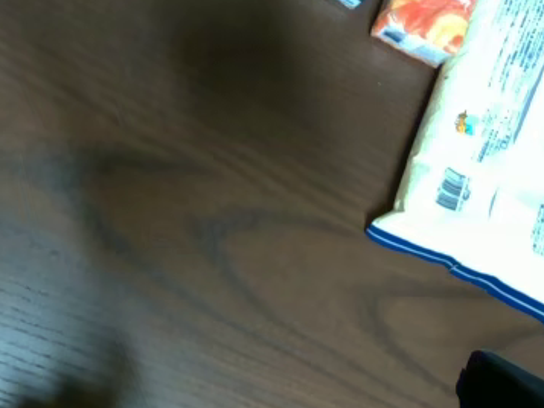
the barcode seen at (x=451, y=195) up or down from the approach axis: Down
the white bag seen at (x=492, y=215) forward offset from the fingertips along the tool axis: 19 centimeters
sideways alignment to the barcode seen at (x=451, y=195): 14 centimeters to the right
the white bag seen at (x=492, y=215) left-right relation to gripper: Right
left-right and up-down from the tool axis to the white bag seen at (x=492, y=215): 17 centimeters to the right, 6 centimeters down
